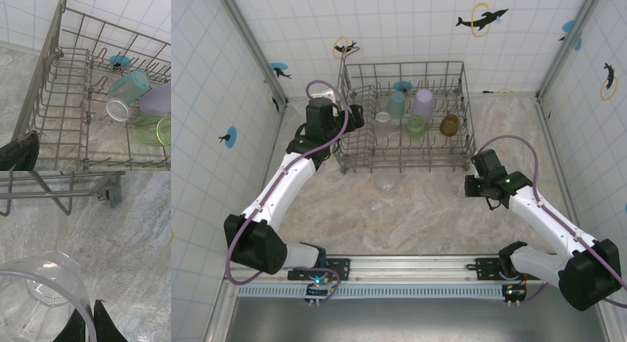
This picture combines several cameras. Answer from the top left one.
Is the lavender cup at (166, 96) within a radius of 20 inches around the gripper fingertips? Return a boolean. True
Fingertips to the light green cup at (155, 130): how far? A rough figure will do. 10 inches
How much left-right adjustment before the fingers are lined up with the teal cup at (130, 87)? A rough figure will do. 2 inches right
What's the remaining forward stroke to the teal cup at (130, 87)? A rough figure will do. 9 inches
